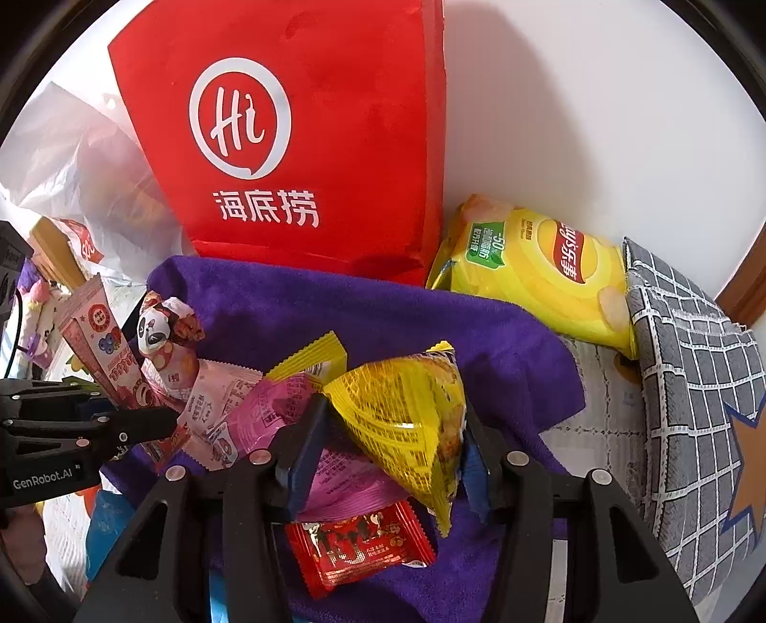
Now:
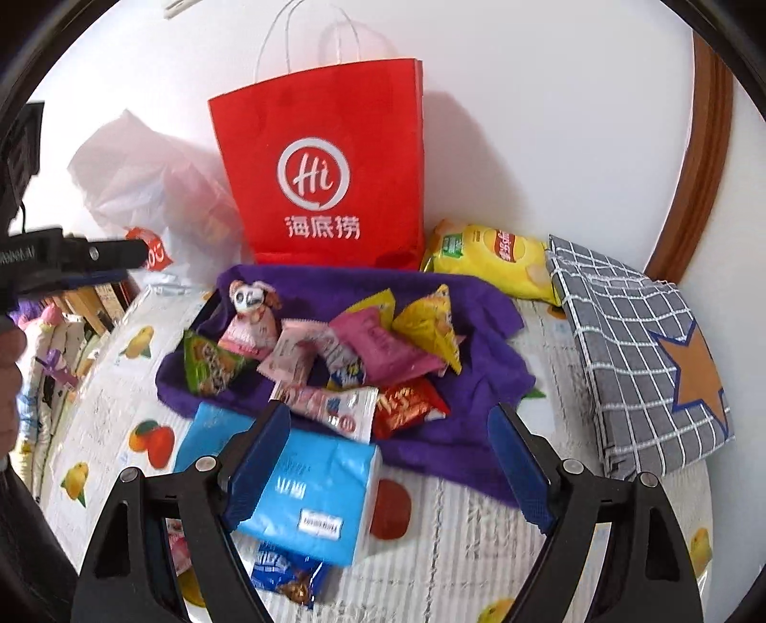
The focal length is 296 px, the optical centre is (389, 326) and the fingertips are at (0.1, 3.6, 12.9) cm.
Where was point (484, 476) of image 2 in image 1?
out of view
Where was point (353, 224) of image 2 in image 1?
[306, 203]
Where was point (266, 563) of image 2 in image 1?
out of view
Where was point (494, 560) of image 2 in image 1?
out of view
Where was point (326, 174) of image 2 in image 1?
[253, 118]
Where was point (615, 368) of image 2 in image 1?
[687, 488]
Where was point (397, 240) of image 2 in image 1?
[384, 234]
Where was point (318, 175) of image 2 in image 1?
[241, 120]
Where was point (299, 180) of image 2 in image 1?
[219, 131]
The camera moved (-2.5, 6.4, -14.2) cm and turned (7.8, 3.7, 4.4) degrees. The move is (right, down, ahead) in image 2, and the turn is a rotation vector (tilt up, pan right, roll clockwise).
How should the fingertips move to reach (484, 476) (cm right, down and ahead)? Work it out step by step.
In image 1: out of view, so can't triangulate
Depth by eye ≈ 19.4 cm
Right of the camera ≈ 7.2 cm
Down from the camera ≈ 11.3 cm
From the fingertips = (right, down, depth) − fingertips = (7.2, 11.3, 19.4) − (0.1, 3.6, 12.9) = (7.1, 7.7, 6.5) cm
Between the fingers? no
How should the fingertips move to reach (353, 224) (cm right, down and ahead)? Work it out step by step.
In image 1: (306, 203)
Lens distortion: small
Corrected for the turn = (306, 203) rotated by (-7.8, -3.7, -4.4) degrees = (282, 253)
Parallax in x = 282 − 353 = -71 px
Pixels from centre = 282 − 389 = -107 px
Depth = (focal length × move right − pixels from centre × move ahead) / parallax = (296 × (-2.5) − (-107) × (-14.2)) / (-71) = (-740 − 1519.4) / (-71) = -2259.4 / (-71) = 31.8 cm
Right of the camera ≈ -4.0 cm
Down from the camera ≈ -11.5 cm
From the fingertips = (right, down, depth) − fingertips = (-4.0, -11.5, 31.8) − (0.1, 3.6, 12.9) = (-4.1, -15.1, 18.9) cm
Between the fingers? no
